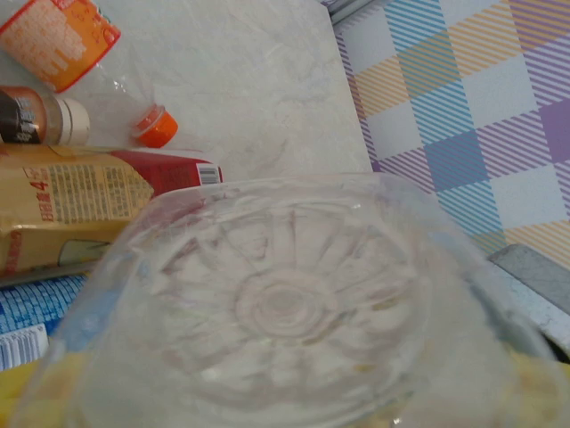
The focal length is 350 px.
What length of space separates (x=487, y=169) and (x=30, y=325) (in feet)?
2.103

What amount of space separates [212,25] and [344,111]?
27.7cm

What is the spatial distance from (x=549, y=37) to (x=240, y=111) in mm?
481

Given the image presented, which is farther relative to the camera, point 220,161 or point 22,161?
point 220,161

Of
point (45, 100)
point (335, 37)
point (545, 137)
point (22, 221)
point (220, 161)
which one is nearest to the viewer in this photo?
point (22, 221)

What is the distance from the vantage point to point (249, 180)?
359 mm

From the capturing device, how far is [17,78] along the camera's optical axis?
0.212 meters

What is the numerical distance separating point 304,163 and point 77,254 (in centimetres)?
32.0

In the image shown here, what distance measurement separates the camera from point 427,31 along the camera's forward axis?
1.964ft

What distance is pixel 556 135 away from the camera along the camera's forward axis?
0.523 metres

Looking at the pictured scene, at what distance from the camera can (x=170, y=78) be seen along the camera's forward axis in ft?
1.027

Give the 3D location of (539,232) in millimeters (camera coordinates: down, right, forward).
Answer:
(27, 416, 555)

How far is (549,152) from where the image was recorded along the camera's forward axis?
0.531 m

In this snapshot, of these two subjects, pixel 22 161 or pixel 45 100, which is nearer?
pixel 22 161

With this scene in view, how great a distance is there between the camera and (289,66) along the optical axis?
47.8cm

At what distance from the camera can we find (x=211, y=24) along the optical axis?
1.221 ft

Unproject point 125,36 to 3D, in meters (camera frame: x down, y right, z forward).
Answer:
(-0.148, -0.128, 0.286)
